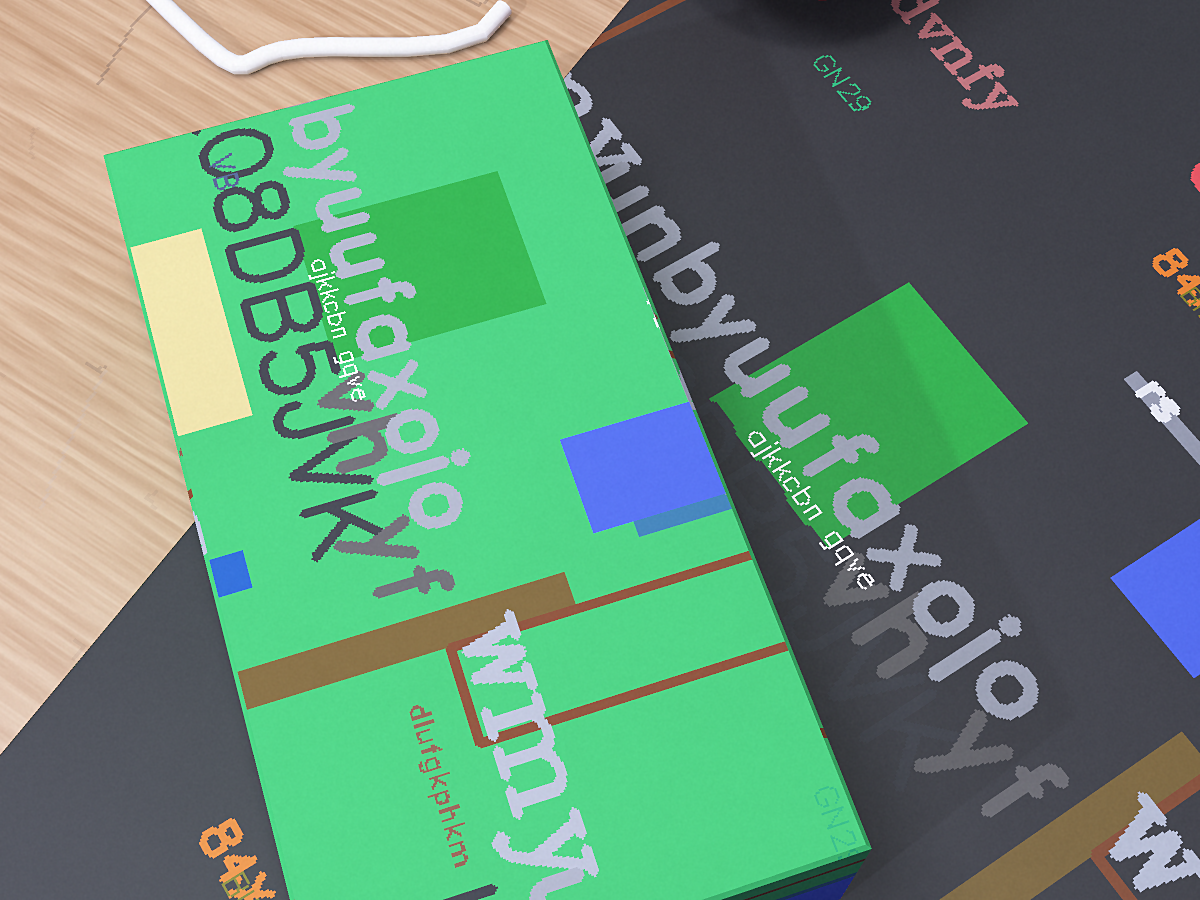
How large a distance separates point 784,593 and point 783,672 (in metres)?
0.051

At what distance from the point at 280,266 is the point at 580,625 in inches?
3.55

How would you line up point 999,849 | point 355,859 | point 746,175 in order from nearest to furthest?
point 355,859
point 999,849
point 746,175

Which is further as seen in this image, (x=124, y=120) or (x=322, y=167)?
(x=124, y=120)

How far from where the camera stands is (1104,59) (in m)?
0.395

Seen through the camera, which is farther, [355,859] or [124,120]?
[124,120]

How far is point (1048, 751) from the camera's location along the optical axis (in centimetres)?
32.4

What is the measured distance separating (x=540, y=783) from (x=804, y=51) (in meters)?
0.194

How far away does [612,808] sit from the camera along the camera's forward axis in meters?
0.278

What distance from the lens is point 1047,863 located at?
31.5 centimetres

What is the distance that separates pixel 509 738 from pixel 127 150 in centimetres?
13.9

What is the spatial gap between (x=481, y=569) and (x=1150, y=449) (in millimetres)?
145

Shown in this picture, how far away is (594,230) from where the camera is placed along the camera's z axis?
1.070 feet

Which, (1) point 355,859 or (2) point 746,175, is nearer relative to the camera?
(1) point 355,859

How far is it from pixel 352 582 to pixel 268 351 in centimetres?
4.8

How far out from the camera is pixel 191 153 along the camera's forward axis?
0.333m

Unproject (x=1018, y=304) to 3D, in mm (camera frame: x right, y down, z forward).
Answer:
(88, -31, 367)

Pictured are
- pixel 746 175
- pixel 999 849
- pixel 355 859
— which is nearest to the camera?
pixel 355 859

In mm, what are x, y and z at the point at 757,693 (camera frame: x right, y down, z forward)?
(26, 40, 286)

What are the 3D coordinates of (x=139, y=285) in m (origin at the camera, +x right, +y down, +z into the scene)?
(-0.085, -0.030, 0.320)

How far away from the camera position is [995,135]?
38.6 cm

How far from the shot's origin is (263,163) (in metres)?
0.332

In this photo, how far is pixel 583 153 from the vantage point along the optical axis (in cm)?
33.4
